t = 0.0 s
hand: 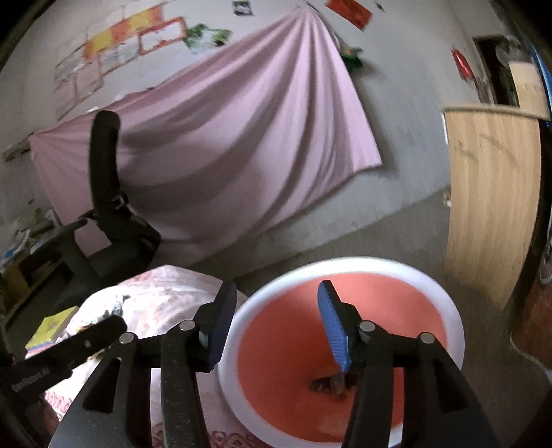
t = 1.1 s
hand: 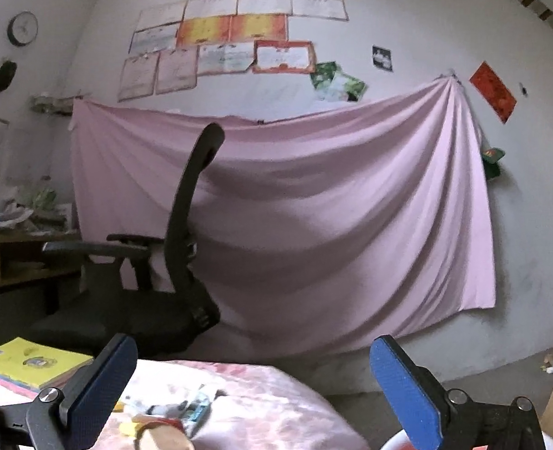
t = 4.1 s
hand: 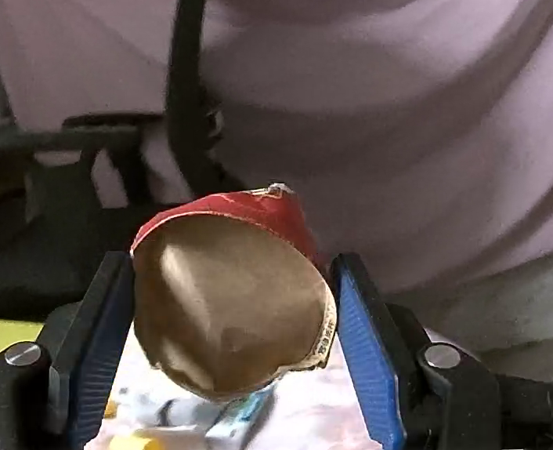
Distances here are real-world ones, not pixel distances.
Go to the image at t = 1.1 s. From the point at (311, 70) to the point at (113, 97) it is 96 centimetres.
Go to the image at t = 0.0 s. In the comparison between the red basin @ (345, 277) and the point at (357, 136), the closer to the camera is the red basin @ (345, 277).
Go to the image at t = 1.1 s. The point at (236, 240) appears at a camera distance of 102 centimetres.
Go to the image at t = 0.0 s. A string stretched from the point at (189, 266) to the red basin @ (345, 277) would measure 98 centimetres.
